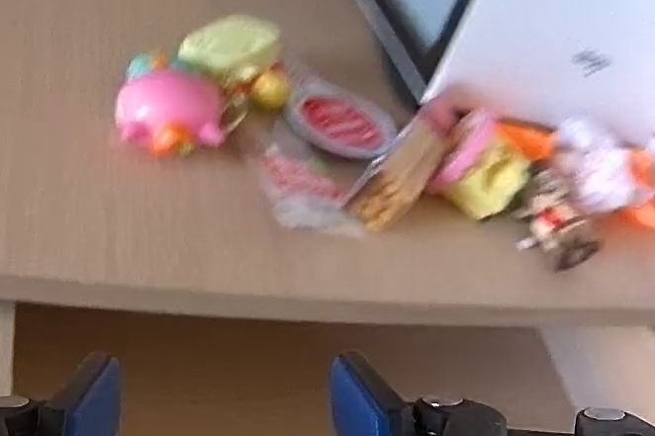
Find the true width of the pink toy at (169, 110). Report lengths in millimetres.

53 millimetres

